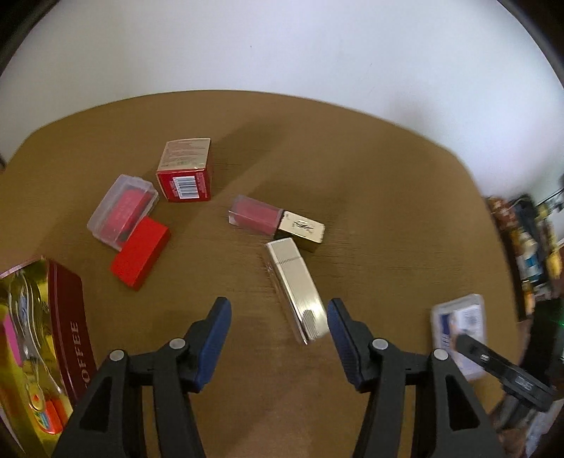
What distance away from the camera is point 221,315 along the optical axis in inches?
3.84

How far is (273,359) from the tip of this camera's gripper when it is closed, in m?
0.07

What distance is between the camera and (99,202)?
0.18 metres

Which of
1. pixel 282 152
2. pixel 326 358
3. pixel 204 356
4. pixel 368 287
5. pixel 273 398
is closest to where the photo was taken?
pixel 204 356

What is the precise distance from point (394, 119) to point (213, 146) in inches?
14.58

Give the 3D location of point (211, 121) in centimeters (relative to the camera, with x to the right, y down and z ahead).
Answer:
(-9.5, -17.3, 26.5)

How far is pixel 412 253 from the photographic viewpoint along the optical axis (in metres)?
0.23

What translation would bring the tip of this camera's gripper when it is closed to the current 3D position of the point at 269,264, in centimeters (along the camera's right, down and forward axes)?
(-0.7, -1.6, 5.3)

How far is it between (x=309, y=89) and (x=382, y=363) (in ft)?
1.34

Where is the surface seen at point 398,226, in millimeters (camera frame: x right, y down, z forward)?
(148, -19, 239)

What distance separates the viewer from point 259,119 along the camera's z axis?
28.1cm

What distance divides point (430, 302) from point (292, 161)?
0.791 ft

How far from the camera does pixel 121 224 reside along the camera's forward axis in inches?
6.61

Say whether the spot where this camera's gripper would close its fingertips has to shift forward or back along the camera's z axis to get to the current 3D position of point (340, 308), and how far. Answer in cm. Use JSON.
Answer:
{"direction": "back", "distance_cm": 3.1}

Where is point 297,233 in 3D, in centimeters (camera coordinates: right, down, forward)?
(1.6, -0.7, 18.6)

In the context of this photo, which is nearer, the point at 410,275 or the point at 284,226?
the point at 284,226

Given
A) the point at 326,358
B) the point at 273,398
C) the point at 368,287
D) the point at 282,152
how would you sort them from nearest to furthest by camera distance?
the point at 273,398 < the point at 326,358 < the point at 368,287 < the point at 282,152

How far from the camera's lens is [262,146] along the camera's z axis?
0.25m

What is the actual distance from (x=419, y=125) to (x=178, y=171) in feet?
1.57

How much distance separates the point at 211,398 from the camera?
13.4 cm

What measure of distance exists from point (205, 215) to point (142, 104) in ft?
0.94

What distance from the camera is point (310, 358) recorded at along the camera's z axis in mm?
162

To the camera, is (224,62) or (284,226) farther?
(224,62)

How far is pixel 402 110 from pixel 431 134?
0.11m

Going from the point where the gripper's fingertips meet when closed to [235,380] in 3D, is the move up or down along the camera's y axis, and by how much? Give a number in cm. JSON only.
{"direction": "down", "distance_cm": 7.6}

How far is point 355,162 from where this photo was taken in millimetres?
274

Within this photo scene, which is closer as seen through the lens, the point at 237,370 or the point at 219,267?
the point at 237,370
